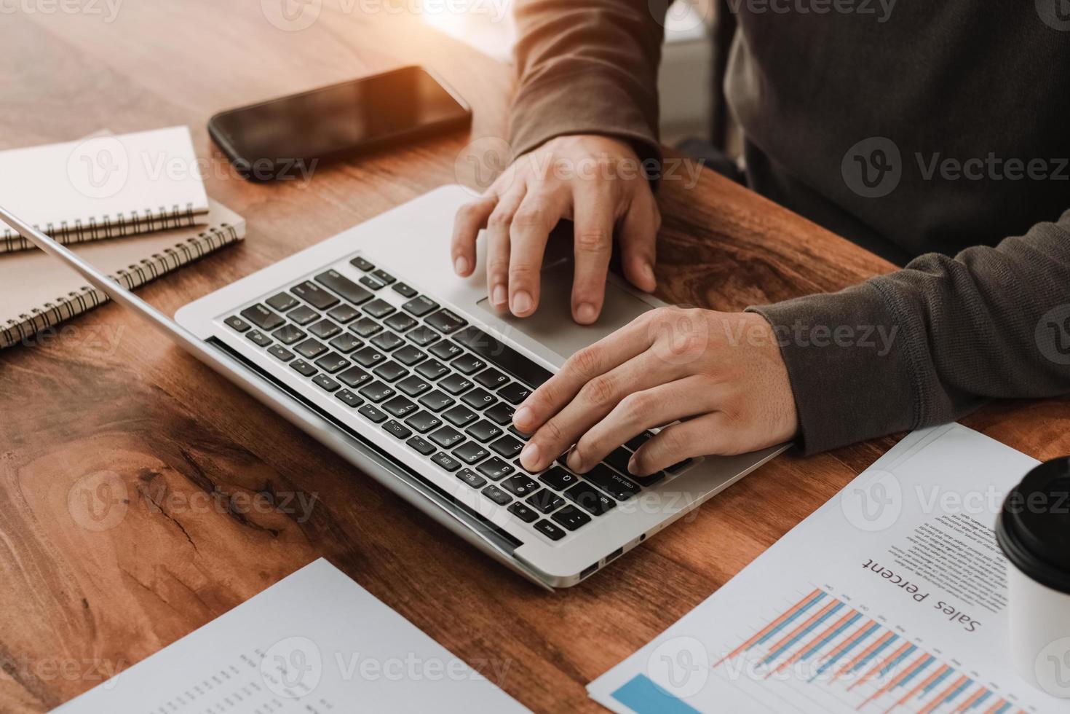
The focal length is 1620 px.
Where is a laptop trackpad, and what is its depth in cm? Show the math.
Location: (560, 312)
Edge pixels: (480, 308), (651, 308)
Apparent size = 651 - 480 = 171 px
Actual size ≈ 10.8 cm
Distance = focal length * actual size / apparent size = 1620 * 10.8 / 171 = 102.3 cm
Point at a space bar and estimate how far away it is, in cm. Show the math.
Location: (502, 357)
Edge pixels: (458, 332), (544, 380)
Apparent size = sqrt((544 - 458)^2 + (380 - 332)^2) = 98 px
Actual size ≈ 5.9 cm
Distance = focal length * actual size / apparent size = 1620 * 5.9 / 98 = 97.5 cm
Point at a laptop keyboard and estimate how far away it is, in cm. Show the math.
Location: (432, 392)
Edge pixels: (278, 292), (615, 504)
Apparent size = sqrt((615 - 278)^2 + (504 - 292)^2) = 398 px
Actual size ≈ 23.3 cm
Distance = focal length * actual size / apparent size = 1620 * 23.3 / 398 = 94.8 cm
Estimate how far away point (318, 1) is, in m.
1.413
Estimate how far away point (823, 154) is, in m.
1.249
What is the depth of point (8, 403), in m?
0.960
